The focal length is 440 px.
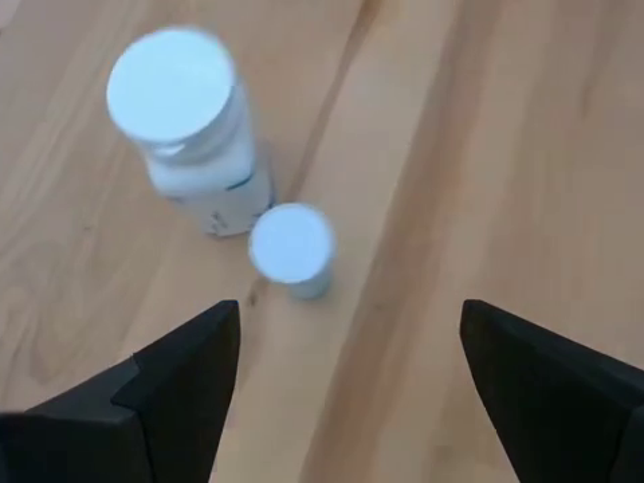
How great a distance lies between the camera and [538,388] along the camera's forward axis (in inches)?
2.96

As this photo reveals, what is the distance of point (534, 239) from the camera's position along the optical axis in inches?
7.70

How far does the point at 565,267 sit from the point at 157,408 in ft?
0.606

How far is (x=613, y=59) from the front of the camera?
0.707 ft

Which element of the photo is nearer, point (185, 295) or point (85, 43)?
point (185, 295)

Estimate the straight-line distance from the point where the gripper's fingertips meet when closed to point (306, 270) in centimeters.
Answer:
2.9

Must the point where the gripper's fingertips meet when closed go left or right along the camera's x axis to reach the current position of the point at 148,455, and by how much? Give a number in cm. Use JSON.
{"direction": "left", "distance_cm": 3.0}

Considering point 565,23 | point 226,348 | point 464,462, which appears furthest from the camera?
point 565,23

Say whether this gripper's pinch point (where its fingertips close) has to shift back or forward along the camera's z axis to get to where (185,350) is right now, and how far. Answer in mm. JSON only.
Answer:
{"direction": "back", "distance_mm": 35}

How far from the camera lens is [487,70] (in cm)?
21.7

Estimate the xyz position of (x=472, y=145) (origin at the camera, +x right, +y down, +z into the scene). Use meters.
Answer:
(0.071, -0.045, 0.207)

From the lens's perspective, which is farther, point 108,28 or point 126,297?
point 108,28

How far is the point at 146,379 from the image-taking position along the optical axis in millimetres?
64

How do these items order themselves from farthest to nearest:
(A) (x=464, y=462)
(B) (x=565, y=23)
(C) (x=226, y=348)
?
(B) (x=565, y=23) > (A) (x=464, y=462) > (C) (x=226, y=348)

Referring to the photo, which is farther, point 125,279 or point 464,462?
point 125,279

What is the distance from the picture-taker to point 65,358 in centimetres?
19.0

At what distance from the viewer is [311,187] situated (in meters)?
0.205

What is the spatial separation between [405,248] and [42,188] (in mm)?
180

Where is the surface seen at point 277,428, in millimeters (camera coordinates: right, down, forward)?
(-19, 78, 180)

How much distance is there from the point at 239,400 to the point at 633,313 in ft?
0.562

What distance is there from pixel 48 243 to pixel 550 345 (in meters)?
0.214

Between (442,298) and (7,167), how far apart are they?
22.3 centimetres

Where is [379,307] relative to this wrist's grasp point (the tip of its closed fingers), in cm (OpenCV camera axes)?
(1.9, 0.9, 8.1)

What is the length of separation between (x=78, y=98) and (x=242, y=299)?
0.457 feet

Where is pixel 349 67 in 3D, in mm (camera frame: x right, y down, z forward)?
(14, -88, 220)

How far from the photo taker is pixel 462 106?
0.697ft

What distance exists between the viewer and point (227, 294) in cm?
19.4
